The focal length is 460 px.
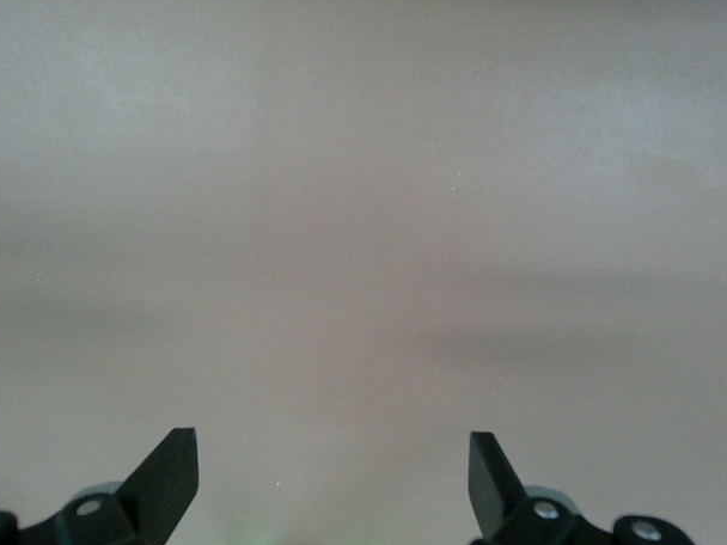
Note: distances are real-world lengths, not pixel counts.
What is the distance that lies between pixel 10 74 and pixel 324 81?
352 millimetres

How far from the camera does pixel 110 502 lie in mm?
115

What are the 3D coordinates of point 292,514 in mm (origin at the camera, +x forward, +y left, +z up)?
(659, 102, -347)

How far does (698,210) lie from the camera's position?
0.564 metres

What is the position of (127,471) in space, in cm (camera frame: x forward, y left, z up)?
(63.8, 32.7, -27.6)

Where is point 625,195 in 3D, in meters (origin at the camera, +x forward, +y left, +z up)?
(0.561, -0.322, 0.095)

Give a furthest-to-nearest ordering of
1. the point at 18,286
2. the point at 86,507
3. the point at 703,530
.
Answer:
the point at 703,530
the point at 18,286
the point at 86,507

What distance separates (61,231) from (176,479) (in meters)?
0.539

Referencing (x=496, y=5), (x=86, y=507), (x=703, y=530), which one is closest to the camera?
(x=86, y=507)

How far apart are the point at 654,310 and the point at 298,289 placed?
460 mm

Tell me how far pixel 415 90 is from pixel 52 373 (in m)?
0.583

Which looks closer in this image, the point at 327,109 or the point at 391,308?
the point at 327,109

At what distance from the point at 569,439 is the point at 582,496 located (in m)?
0.095

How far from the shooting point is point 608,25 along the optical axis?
51.8 cm

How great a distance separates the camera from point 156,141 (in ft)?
1.769

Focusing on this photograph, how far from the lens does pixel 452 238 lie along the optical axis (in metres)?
0.571

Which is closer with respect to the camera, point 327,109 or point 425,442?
point 327,109

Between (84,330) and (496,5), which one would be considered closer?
(496,5)

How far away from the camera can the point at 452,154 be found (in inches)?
21.61

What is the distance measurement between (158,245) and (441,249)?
348mm

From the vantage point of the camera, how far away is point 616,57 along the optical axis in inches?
20.71

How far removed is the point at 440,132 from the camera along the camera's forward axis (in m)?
0.543

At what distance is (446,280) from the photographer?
58.3 centimetres
